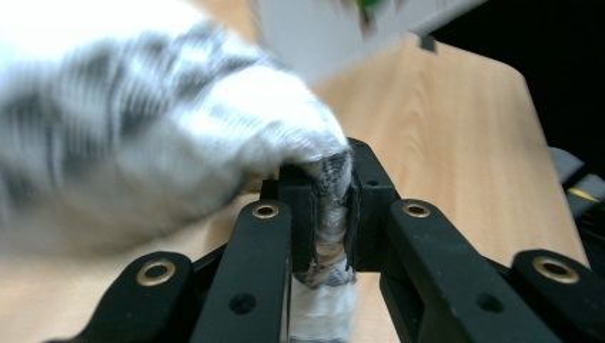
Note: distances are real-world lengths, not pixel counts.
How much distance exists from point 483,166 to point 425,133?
0.160 ft

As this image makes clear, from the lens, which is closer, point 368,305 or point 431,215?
point 431,215

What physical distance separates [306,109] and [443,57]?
0.343 metres

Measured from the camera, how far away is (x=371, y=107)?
0.867 feet

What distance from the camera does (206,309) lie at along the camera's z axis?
49 millimetres

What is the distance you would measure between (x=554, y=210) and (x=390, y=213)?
0.680ft

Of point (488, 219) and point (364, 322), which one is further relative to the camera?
point (488, 219)

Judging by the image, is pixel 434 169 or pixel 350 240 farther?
pixel 434 169

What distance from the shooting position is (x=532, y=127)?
28.6 centimetres

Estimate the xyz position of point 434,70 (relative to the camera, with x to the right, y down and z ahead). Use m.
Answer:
(0.143, -0.109, 0.333)

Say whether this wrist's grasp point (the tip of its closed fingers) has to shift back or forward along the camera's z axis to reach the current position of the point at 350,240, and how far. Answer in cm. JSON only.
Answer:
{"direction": "back", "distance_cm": 2.3}

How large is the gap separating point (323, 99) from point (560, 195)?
193 millimetres

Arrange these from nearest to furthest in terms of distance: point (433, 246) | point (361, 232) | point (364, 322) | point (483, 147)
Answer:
point (433, 246)
point (361, 232)
point (364, 322)
point (483, 147)

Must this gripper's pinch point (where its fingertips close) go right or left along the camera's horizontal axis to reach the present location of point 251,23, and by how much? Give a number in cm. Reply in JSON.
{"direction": "left", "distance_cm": 6.5}

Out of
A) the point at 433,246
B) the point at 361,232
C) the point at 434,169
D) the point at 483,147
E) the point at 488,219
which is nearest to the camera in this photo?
the point at 433,246

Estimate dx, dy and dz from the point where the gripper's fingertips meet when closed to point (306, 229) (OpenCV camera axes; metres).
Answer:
(-0.009, 0.013, -0.029)

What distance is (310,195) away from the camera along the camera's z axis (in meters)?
0.082

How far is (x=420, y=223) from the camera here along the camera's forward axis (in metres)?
0.071

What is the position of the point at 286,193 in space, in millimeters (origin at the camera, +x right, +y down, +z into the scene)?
(-4, 6, 81)

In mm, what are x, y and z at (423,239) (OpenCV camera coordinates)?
(25, 14, 65)

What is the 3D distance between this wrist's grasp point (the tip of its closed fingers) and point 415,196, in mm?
112

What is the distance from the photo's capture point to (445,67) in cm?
34.4

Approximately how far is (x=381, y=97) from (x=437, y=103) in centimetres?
5.5

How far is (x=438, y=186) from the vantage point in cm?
21.2

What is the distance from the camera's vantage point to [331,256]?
3.76 inches

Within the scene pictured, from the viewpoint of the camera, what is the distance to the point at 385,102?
27.5 centimetres

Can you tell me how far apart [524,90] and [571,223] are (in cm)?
19.1
